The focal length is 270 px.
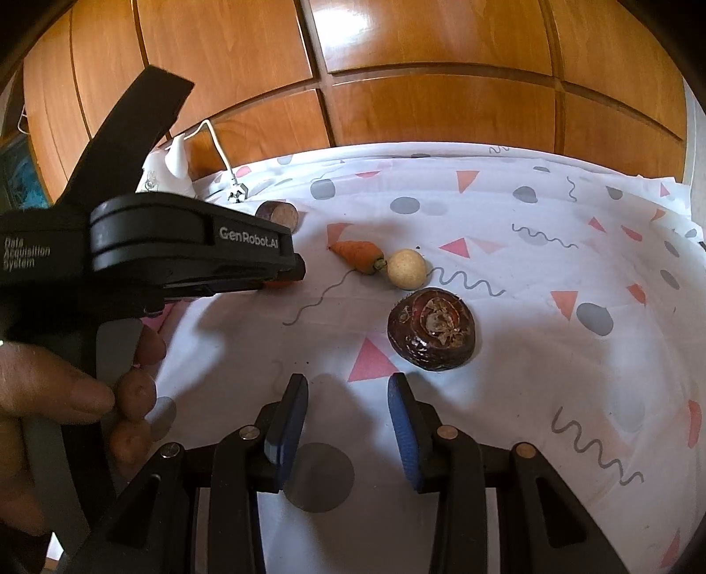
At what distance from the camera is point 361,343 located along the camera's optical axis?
0.479 ft

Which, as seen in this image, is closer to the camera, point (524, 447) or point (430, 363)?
point (524, 447)

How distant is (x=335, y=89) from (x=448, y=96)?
0.18 m

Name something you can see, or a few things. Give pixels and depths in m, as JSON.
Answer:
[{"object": "dark brown bulb", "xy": [433, 329], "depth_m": 0.119}]

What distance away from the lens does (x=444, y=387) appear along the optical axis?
4.63 inches

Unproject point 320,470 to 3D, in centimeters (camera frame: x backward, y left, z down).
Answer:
(-9.8, 1.1, 6.7)

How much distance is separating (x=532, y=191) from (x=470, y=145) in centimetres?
15.1

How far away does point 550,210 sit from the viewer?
0.692ft

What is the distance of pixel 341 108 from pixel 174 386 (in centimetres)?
43.9

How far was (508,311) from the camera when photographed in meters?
0.14

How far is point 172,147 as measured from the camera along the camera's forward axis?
1.129 ft

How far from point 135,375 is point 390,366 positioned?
116mm

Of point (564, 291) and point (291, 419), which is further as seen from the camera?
point (564, 291)

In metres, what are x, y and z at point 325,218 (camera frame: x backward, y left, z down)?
(-0.258, 0.020, -0.089)

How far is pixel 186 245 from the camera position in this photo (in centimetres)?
6.3

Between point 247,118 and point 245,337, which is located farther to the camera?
point 247,118

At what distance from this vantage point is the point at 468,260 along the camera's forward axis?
7.25 inches

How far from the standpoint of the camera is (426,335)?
0.387 feet
